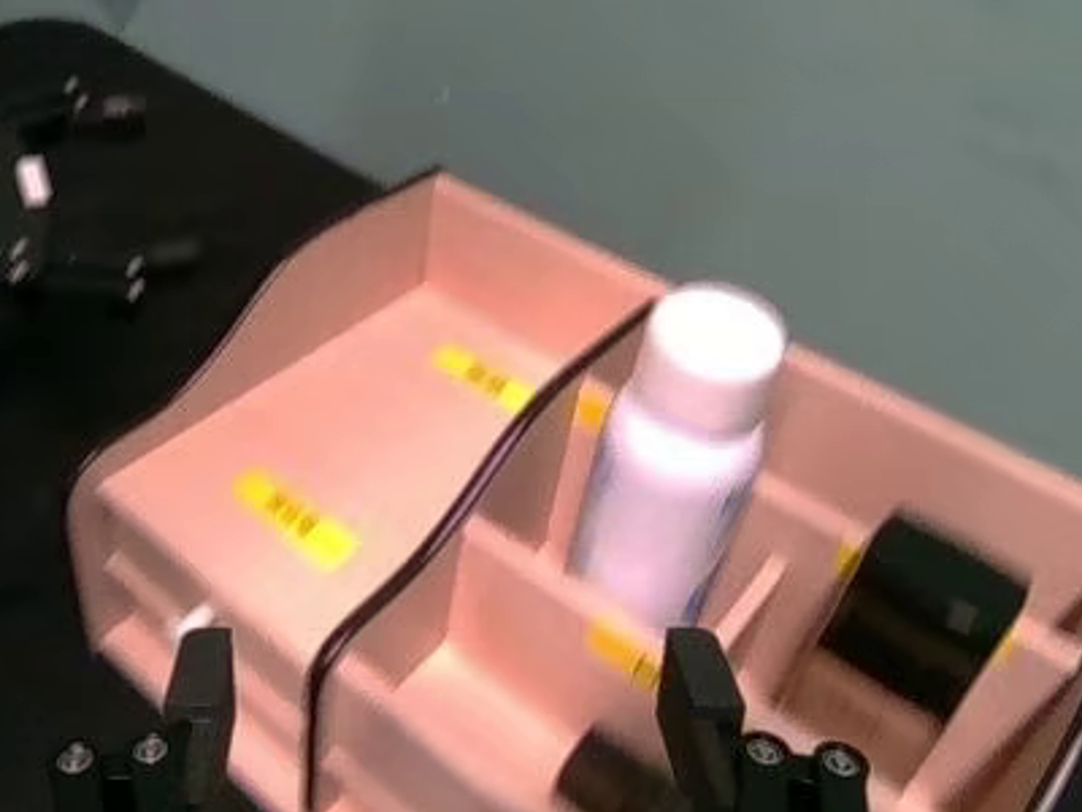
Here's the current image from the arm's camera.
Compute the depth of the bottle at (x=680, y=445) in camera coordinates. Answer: ~10.9 in.
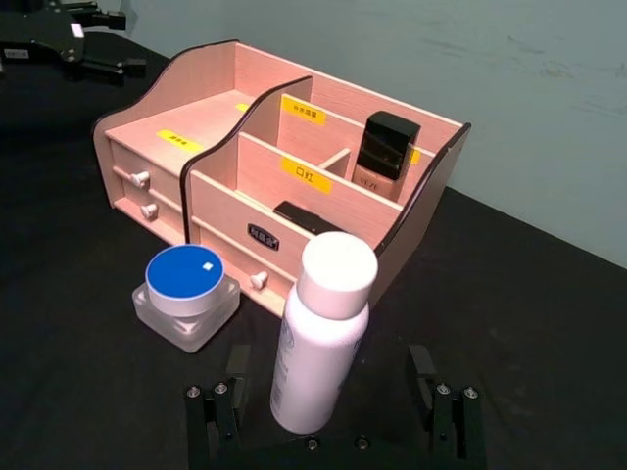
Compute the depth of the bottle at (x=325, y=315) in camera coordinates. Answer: ~6.9 in.
